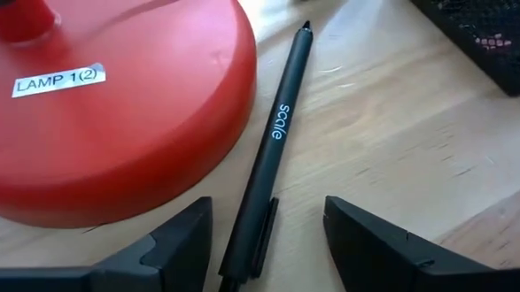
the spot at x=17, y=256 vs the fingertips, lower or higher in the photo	lower
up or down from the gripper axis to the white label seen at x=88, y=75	up
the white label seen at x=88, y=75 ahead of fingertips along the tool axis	0.5in
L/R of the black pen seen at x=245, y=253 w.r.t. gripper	left
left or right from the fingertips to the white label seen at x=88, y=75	left
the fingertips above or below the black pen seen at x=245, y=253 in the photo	above
